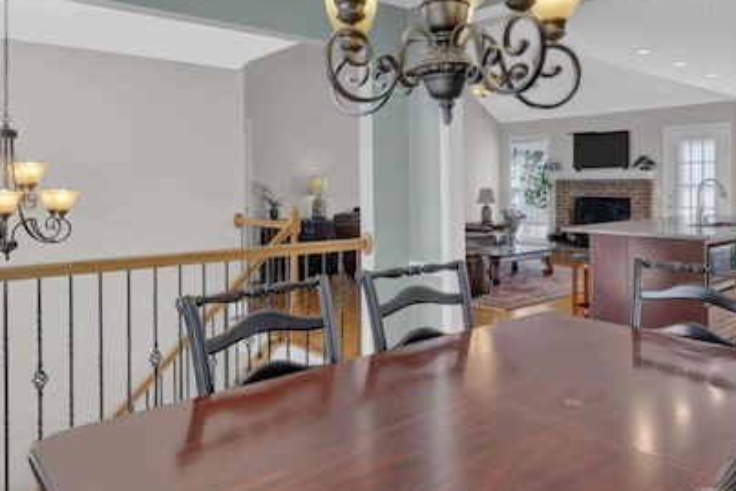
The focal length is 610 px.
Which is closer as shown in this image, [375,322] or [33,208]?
[375,322]

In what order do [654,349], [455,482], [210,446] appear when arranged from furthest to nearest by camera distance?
1. [654,349]
2. [210,446]
3. [455,482]

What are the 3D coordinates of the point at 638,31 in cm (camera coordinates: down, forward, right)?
(-185, 501, 234)

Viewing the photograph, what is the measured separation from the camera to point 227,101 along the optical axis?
5468 millimetres

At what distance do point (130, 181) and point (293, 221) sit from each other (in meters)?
1.57

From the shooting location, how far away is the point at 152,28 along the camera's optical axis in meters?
4.19

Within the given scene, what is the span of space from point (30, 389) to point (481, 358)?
163 inches

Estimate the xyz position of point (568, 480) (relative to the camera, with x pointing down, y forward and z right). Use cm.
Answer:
(41, 108, 36)

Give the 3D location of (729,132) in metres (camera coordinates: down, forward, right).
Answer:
(-1.56, 7.98, 4.98)

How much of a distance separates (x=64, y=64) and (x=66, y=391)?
8.21ft

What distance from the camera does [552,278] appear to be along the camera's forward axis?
771cm

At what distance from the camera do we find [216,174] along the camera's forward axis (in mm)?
5443

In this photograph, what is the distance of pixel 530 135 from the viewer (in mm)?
10813

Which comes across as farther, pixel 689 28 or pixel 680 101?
pixel 680 101

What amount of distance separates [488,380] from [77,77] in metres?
4.38

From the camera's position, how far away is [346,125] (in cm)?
900

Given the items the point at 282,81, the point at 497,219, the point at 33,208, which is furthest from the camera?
the point at 497,219

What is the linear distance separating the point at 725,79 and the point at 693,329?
6.09m

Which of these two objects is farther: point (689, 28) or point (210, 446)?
point (689, 28)

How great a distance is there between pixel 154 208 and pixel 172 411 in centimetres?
395

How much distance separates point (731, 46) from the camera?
524cm

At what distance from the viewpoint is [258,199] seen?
332 inches

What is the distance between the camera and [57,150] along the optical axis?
4.75 meters
